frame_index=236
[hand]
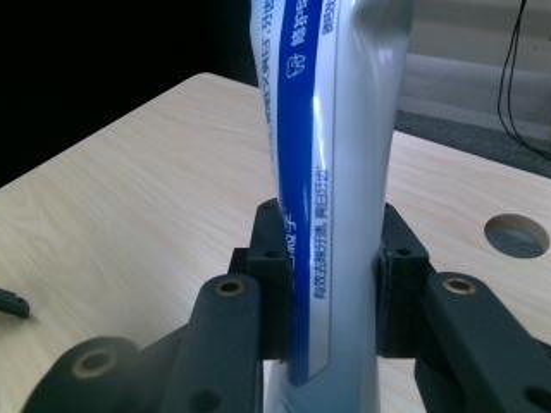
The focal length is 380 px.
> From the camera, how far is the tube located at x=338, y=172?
approx. 7.7 cm
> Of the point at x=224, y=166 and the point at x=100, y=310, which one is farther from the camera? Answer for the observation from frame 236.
the point at x=224, y=166
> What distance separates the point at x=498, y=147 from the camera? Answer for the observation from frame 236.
approx. 130.1 cm
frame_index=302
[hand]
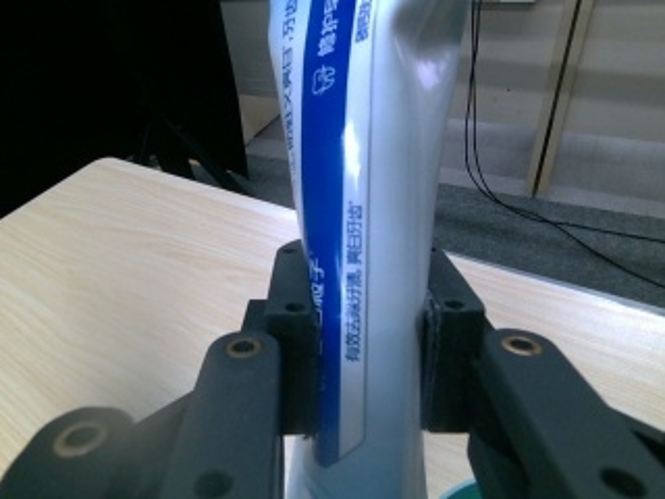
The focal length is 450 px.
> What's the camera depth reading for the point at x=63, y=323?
approx. 40.5 cm
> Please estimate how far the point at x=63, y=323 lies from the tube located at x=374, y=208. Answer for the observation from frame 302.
approx. 42.2 cm
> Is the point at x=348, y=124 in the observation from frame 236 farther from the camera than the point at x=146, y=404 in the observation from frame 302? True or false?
false
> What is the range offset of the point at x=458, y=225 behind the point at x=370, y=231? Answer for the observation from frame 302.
approx. 131.8 cm
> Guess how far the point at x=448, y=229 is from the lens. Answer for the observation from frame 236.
approx. 32.9 cm
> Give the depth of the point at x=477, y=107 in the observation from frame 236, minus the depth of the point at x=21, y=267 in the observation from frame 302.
89.5 cm
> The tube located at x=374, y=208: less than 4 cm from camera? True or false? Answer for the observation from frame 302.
false
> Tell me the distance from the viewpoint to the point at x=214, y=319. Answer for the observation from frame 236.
approx. 6.4 cm
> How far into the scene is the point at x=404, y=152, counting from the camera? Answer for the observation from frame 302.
approx. 7.7 cm
